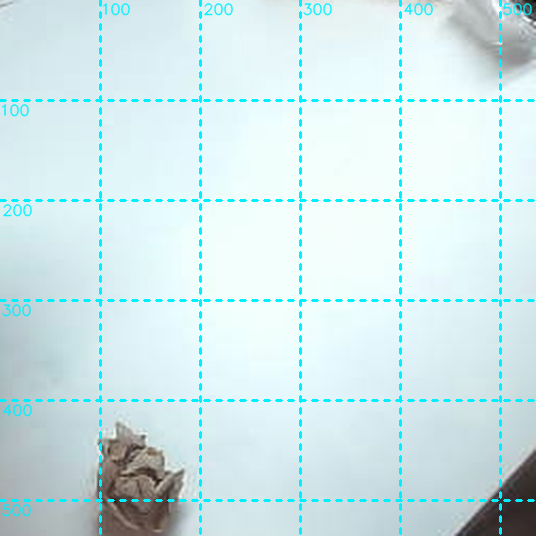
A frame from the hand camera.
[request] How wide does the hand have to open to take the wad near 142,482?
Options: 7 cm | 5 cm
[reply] 5 cm
